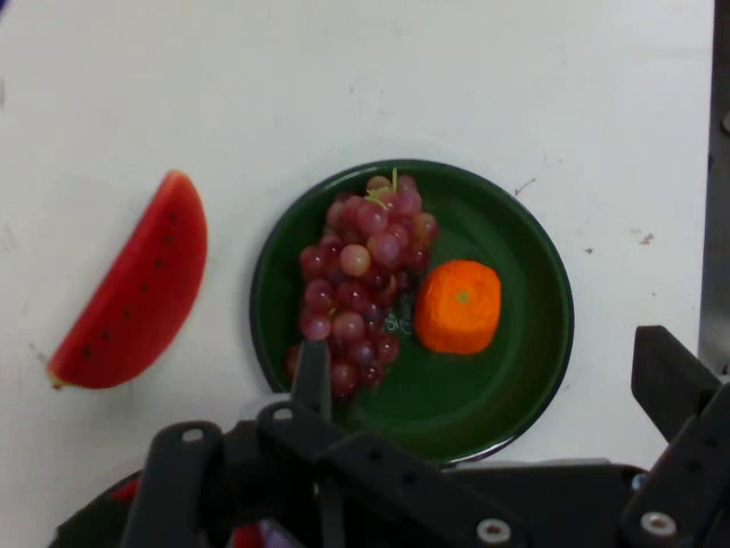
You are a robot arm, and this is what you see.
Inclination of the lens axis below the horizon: 70°
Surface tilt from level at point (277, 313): 45°
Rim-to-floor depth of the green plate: 0.033 metres
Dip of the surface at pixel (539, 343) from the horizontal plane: 51°
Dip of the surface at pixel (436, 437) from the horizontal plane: 37°
